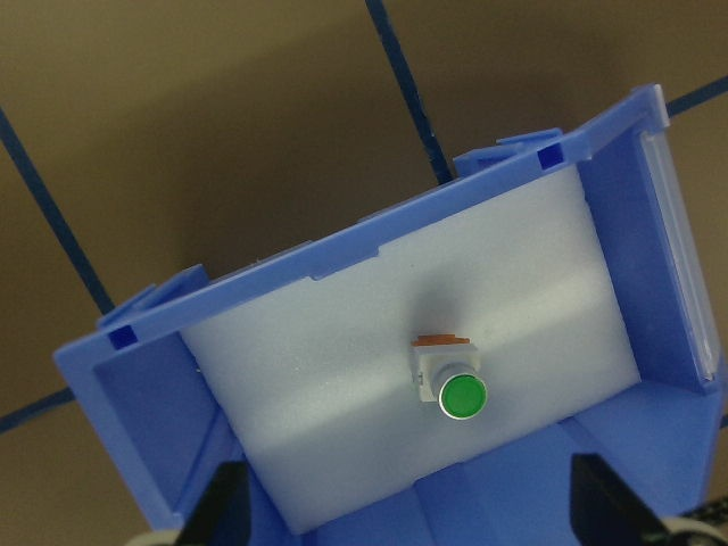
* **less depth (the surface at column 614, row 121 vs the surface at column 57, row 308):** The surface at column 614, row 121.
* **the surface at column 554, row 51 depth value:** 36.1 cm.
* **closer one (the surface at column 181, row 378, the surface at column 43, row 511):** The surface at column 181, row 378.
* **the surface at column 226, row 320 observed depth:** 34.1 cm.
* **the surface at column 2, row 311 camera range:** 35.5 cm.
* **true distance the surface at column 554, row 51 to the surface at column 57, row 308:** 38.4 cm.
* **point-to-point distance the surface at column 43, row 511–the surface at column 2, row 311:** 15.1 cm.
